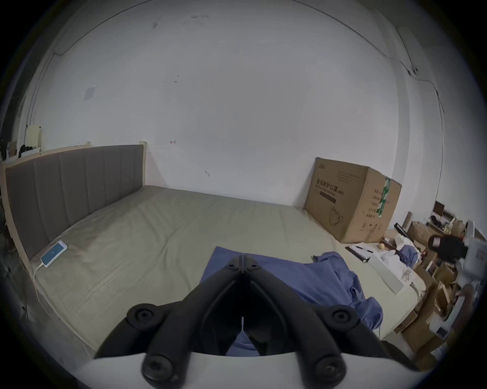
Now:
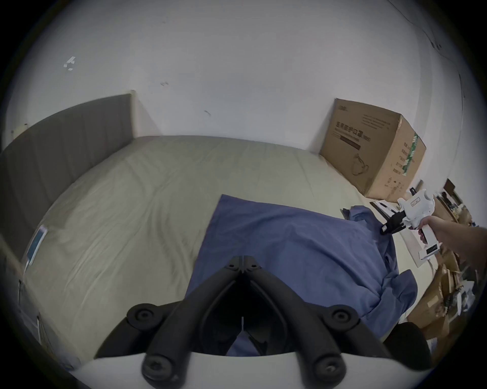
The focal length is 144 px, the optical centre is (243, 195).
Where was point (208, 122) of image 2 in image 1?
[208, 181]
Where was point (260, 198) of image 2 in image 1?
[245, 250]
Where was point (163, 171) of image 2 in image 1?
[172, 224]
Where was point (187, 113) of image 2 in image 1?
[190, 172]
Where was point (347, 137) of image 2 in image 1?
[325, 192]
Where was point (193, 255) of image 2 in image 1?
[196, 285]
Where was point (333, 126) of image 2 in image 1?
[314, 183]
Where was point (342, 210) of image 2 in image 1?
[312, 257]
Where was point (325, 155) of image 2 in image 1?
[308, 209]
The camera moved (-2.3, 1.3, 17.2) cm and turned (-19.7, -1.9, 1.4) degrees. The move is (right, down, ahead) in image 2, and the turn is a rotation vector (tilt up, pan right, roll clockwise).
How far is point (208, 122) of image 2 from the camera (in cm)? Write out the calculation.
In image 1: (208, 181)
Lens distortion: too large to triangulate
Depth: about 90.9 cm
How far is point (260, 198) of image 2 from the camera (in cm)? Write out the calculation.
In image 1: (245, 250)
Lens distortion: small
Corrected for the turn = (245, 250) rotated by (19.7, 1.9, -1.4) degrees = (250, 198)
Shift in x = 250 - 260 = -10 px
Pixels from centre = 250 - 243 = 7 px
Depth = (focal length * move right - pixels from centre * move ahead) / shift = (144 * (-2.3) - 7 * 17.2) / (-10) = (-331.2 - 120.4) / (-10) = -451.6 / (-10) = 45.2 cm
